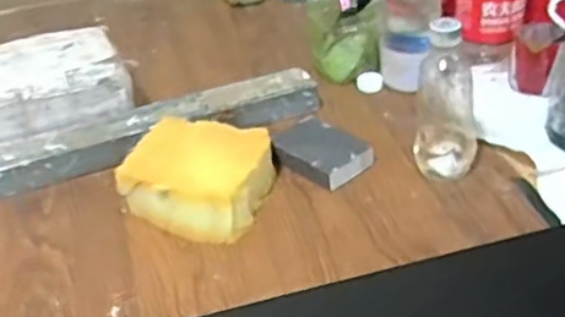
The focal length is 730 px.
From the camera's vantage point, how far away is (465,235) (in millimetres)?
683

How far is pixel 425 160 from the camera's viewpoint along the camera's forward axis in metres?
0.77

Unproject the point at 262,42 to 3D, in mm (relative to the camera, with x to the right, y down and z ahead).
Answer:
(-28, -172, 1085)

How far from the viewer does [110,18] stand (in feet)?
3.97

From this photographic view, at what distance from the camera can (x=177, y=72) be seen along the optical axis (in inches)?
40.70

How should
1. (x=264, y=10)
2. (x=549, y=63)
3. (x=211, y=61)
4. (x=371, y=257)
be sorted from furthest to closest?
(x=264, y=10), (x=211, y=61), (x=549, y=63), (x=371, y=257)

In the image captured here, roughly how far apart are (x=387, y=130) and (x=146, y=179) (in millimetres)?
290

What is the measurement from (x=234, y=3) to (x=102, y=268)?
2.068 feet

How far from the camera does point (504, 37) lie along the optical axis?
91.1 cm

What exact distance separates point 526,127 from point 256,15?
0.49m

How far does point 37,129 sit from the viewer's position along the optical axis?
2.833 feet

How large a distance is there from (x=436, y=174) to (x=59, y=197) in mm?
409

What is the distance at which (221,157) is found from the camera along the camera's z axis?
29.31 inches

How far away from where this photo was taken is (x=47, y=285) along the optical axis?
68.7 cm

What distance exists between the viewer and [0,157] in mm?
807

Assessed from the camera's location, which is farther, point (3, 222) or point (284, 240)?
point (3, 222)

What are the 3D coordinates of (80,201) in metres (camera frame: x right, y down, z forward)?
(-0.216, 0.046, 0.795)

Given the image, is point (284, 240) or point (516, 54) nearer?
point (284, 240)

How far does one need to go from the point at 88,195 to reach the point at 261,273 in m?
0.24

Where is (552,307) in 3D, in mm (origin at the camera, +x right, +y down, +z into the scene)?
(346, 192, 908)

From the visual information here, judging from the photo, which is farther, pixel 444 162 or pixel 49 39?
pixel 49 39

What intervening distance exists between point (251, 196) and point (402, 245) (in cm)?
16.0

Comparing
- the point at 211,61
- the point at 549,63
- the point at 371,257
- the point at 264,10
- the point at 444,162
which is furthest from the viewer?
the point at 264,10
